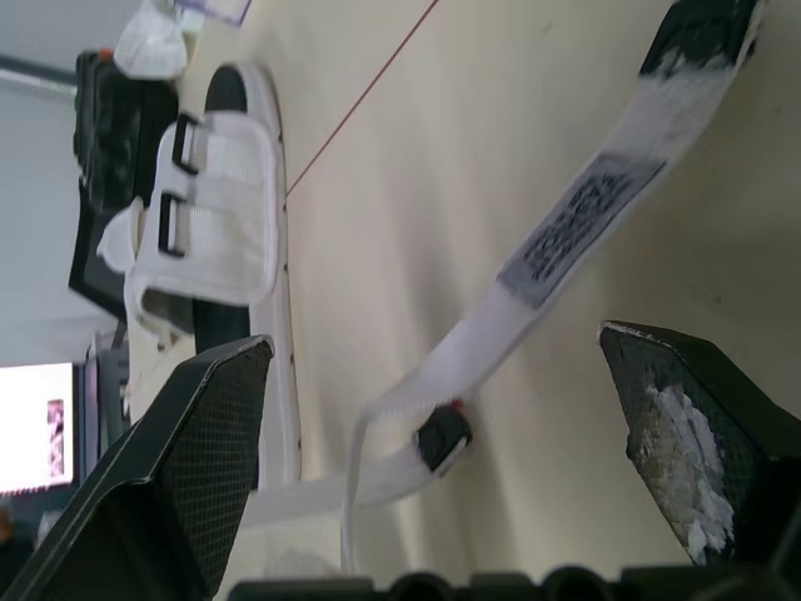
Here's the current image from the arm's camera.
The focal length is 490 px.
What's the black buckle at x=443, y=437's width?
Around 13 mm

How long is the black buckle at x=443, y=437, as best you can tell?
Around 19 mm

